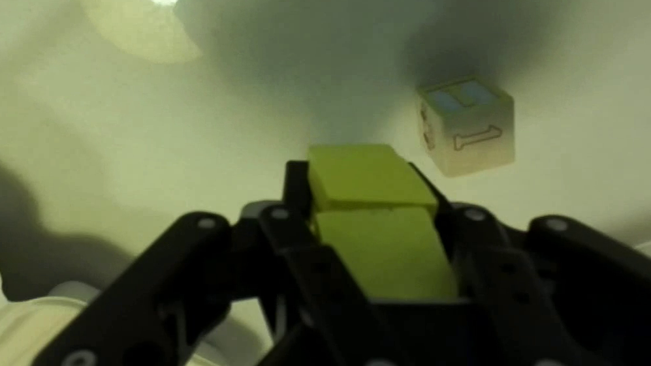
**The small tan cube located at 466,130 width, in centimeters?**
3.6 cm

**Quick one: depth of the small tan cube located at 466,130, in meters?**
0.190 m

